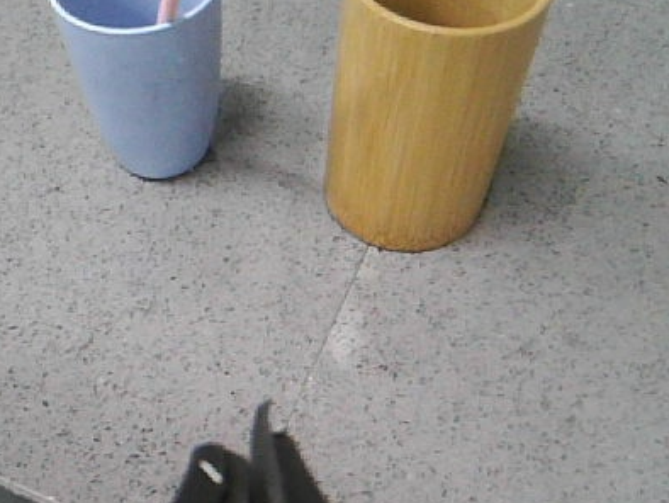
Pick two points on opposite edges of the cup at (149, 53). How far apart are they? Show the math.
True size ≈ 6.9 cm
Edge pixels: (68, 53), (219, 53)
Size in pixels = 219 - 68 = 151 px
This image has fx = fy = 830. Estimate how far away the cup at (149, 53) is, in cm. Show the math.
Depth = focal length × true size / size in pixels = 830 × 6.9 / 151 = 37.9 cm
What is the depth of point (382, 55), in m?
0.326
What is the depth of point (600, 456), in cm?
34.6
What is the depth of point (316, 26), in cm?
51.8
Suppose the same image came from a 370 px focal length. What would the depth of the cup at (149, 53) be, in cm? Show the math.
Depth = focal length × true size / size in pixels = 370 × 6.9 / 151 = 16.9 cm
